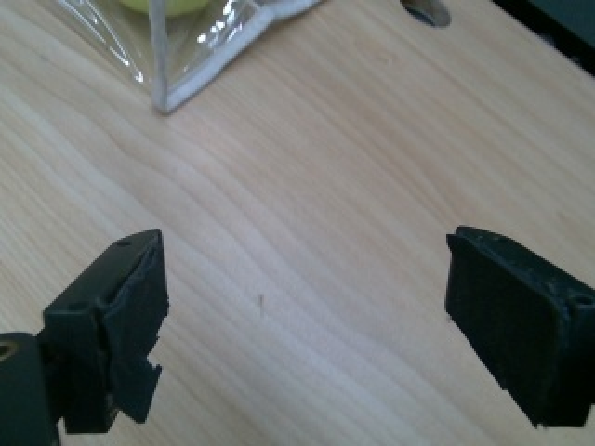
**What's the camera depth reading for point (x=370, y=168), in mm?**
238 millimeters.

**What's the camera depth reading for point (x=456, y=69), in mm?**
316 millimeters.

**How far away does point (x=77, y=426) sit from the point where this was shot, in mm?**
65 millimeters.

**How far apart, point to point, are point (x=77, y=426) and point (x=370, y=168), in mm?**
201 millimeters.

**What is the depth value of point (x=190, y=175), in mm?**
195 millimeters.

